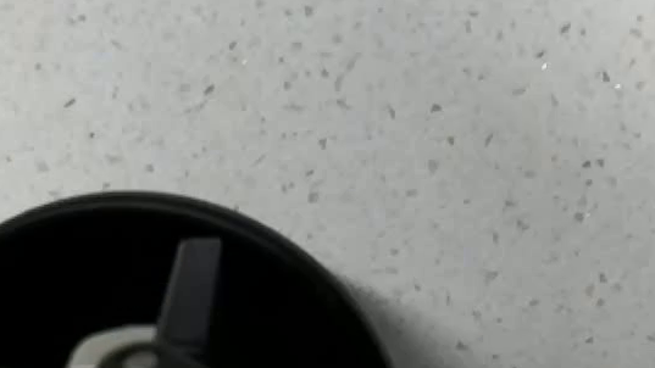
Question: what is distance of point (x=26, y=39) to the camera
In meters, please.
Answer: The camera sees point (x=26, y=39) at a depth of 0.246 meters.

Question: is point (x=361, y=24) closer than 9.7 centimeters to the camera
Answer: no

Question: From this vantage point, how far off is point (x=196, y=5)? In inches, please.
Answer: The range from the camera to point (x=196, y=5) is 9.5 inches.

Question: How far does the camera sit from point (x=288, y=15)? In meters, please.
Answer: The camera is separated from point (x=288, y=15) by 0.241 meters.

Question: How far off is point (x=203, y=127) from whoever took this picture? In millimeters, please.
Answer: Measured from the camera, point (x=203, y=127) is 246 millimeters away.

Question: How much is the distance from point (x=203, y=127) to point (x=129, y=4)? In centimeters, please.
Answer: The distance separating point (x=203, y=127) and point (x=129, y=4) is roughly 3.9 centimeters.

